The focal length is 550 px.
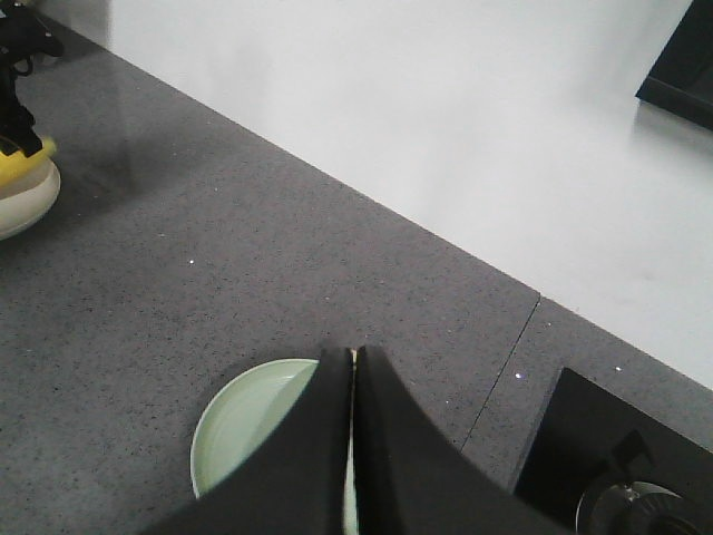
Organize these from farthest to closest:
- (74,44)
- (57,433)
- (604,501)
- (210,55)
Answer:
(74,44), (210,55), (604,501), (57,433)

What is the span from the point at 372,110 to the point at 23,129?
411 mm

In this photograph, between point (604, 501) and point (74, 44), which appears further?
point (74, 44)

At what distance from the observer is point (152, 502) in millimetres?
464

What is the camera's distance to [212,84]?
0.884m

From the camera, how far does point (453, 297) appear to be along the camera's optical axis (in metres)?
0.716

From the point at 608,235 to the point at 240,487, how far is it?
678mm

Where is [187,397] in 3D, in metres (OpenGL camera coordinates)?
(-0.164, -0.144, -0.538)

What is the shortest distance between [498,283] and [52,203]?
56.9cm

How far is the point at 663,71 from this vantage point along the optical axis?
1.625ft

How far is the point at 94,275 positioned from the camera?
0.617 m

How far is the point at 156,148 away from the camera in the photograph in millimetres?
803

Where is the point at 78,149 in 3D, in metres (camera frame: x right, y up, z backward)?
(-0.383, 0.138, -0.764)

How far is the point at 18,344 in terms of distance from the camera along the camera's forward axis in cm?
53.8

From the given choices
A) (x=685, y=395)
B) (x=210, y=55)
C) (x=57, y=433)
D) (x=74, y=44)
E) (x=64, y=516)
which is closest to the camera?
(x=64, y=516)

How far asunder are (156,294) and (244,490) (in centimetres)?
59.2

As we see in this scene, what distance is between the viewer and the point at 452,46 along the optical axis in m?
0.650

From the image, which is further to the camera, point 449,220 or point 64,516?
point 449,220

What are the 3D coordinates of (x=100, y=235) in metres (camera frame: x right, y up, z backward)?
(-0.305, 0.017, -0.661)

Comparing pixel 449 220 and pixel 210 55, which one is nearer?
pixel 449 220

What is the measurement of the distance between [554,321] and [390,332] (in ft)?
0.754

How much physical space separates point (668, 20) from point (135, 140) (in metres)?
0.681

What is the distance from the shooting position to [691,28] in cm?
47.1
